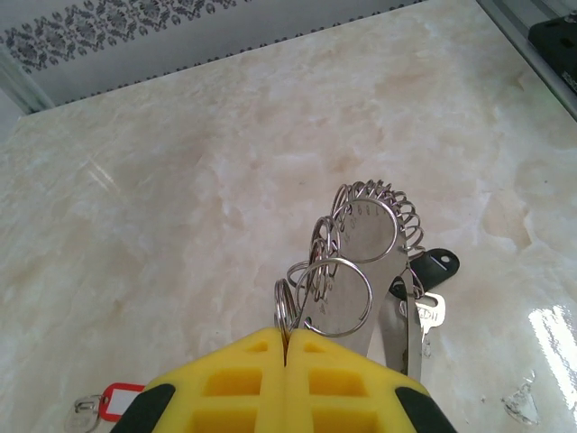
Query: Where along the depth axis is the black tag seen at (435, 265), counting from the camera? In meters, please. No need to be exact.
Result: 0.21 meters.
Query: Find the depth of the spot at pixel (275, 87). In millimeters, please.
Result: 417 millimeters.
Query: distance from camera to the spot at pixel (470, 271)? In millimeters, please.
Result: 214 millimeters.
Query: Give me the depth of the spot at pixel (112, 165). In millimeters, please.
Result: 415 millimeters.
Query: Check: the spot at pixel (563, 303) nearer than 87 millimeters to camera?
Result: No.
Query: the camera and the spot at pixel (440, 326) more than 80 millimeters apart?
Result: Yes.
